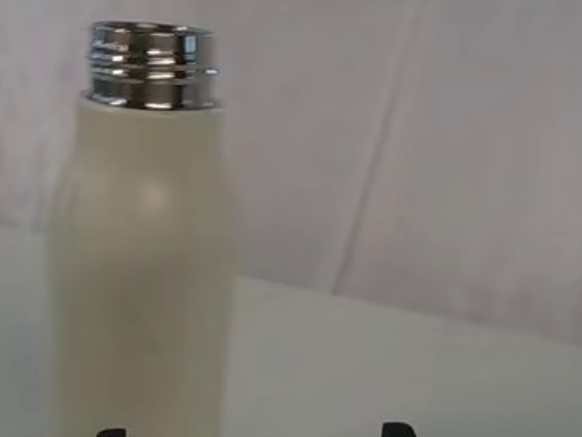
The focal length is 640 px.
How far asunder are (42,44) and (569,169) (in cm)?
49.2

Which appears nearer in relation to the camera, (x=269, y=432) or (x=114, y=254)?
(x=114, y=254)

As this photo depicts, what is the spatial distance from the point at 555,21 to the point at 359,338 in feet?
0.94

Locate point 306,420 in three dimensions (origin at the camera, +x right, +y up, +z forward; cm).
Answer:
(0.9, -12.3, 38.4)

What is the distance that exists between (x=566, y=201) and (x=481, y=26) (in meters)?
0.16

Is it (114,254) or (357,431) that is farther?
(357,431)

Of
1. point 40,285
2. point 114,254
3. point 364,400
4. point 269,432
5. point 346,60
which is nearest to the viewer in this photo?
point 114,254

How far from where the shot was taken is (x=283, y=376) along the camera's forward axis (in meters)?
0.42

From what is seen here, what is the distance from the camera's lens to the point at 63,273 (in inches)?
7.86

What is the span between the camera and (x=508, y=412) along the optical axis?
1.382ft

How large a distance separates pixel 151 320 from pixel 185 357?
2.0 centimetres

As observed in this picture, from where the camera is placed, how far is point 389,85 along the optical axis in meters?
0.54

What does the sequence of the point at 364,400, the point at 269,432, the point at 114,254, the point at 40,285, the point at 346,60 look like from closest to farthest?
the point at 114,254 < the point at 269,432 < the point at 364,400 < the point at 40,285 < the point at 346,60

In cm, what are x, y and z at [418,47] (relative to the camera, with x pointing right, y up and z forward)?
(10.2, 13.8, 52.9)

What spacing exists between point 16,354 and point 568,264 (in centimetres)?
45.0

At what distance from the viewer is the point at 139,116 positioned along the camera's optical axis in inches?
7.29

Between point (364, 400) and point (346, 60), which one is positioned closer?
point (364, 400)

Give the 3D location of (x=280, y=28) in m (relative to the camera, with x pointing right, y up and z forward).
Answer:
(-0.010, 0.162, 0.548)

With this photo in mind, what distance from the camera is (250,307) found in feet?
1.70

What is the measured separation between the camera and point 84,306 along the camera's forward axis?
19.8cm

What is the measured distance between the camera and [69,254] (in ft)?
0.64

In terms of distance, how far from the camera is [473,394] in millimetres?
435

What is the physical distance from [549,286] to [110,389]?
46.2 centimetres
